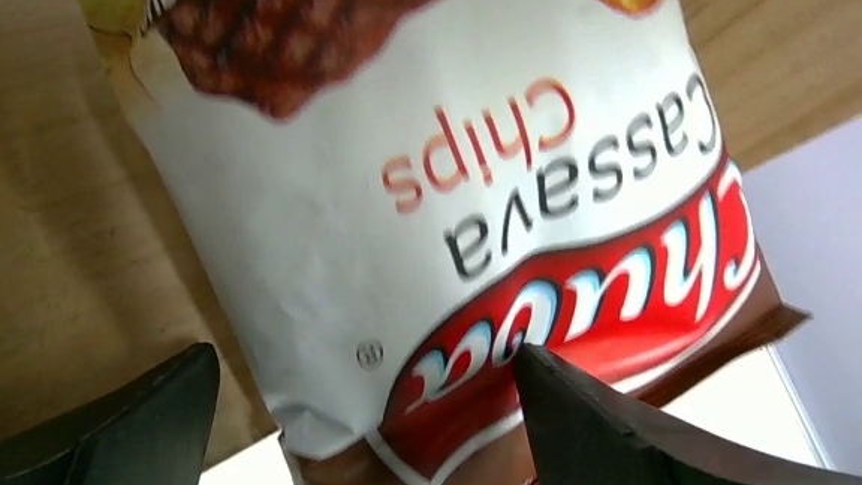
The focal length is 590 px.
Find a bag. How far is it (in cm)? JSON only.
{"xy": [434, 141], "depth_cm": 11.4}
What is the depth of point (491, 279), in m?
0.126
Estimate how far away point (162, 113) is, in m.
0.116
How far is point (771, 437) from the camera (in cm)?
49.8
